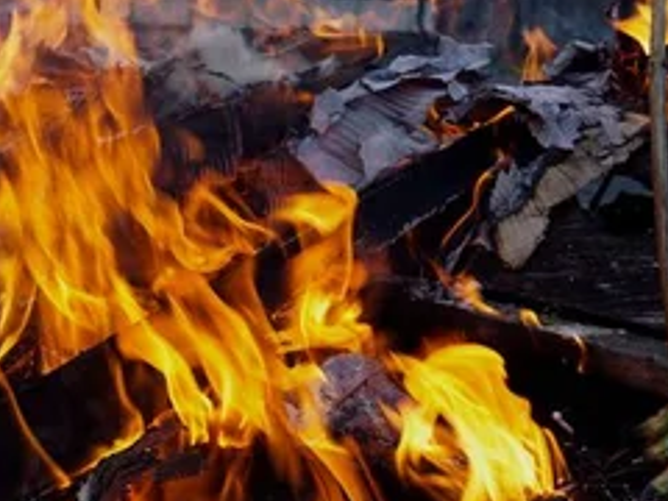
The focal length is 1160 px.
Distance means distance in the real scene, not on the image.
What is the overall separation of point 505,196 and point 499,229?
0.37ft

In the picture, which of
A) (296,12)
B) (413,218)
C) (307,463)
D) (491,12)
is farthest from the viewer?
(491,12)

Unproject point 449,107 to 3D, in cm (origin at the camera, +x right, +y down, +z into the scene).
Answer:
(39, -50, 416)

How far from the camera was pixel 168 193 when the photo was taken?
404 cm

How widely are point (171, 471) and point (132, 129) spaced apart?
1512 millimetres

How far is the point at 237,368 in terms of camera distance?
3.34m

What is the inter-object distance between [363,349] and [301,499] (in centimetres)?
64

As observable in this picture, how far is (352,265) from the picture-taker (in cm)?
373

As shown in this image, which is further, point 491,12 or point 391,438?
point 491,12

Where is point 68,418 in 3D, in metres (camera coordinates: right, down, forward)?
(-0.73, 0.46, 3.14)

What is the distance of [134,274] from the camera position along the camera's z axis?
3845 mm

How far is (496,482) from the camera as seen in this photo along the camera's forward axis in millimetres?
3147

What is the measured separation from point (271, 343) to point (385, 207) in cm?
64

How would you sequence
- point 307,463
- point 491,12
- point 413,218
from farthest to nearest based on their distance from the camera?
1. point 491,12
2. point 413,218
3. point 307,463

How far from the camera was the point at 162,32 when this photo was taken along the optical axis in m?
5.16

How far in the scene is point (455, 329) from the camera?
3712mm

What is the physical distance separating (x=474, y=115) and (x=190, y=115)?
978mm

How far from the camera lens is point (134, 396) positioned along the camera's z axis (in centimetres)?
326

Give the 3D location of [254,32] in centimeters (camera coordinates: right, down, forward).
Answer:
(-34, -94, 496)

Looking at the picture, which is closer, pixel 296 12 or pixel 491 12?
pixel 296 12

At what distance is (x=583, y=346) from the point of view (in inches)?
137

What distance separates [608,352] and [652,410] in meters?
0.19

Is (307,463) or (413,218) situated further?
(413,218)
